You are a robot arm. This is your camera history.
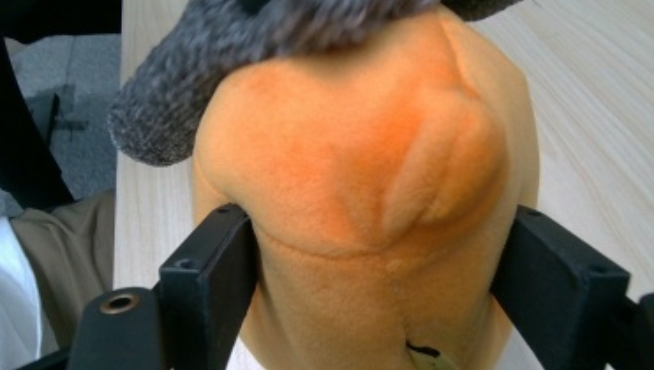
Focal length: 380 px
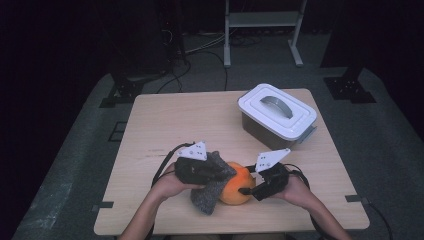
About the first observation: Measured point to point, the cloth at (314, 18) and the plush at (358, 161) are 3.7 centimeters apart.
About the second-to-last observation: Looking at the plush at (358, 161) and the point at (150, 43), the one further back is the point at (150, 43).
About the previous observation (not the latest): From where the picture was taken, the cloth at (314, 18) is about 8.4 centimeters away.
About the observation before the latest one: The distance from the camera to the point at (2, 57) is 34.9 centimeters.
